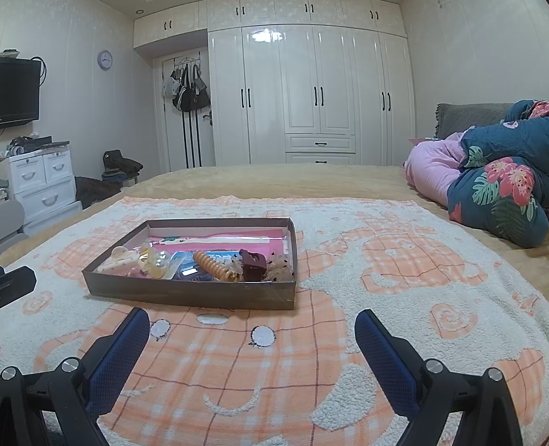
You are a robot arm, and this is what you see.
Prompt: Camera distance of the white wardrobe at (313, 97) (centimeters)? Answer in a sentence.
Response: The white wardrobe at (313, 97) appears at a camera distance of 256.6 centimeters.

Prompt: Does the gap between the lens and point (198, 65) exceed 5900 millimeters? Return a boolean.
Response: False

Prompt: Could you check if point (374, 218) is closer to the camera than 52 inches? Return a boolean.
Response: True

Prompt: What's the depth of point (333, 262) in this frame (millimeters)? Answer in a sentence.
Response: The estimated depth of point (333, 262) from the camera is 385 millimeters.

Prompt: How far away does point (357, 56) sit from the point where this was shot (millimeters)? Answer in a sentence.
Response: The distance from the camera to point (357, 56) is 2358 millimeters.

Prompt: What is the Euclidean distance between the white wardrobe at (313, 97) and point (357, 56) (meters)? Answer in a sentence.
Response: The straight-line distance between the white wardrobe at (313, 97) and point (357, 56) is 0.782 meters.

